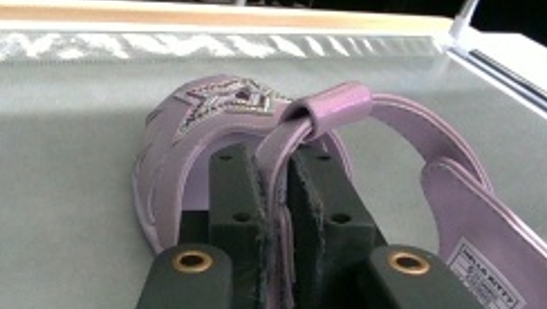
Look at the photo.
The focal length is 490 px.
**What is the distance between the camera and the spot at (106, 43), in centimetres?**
~26.3 centimetres

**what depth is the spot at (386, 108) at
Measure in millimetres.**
~108 millimetres

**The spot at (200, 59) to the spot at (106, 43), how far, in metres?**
~0.054 metres

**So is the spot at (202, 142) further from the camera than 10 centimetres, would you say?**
yes

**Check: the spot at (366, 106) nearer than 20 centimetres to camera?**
yes

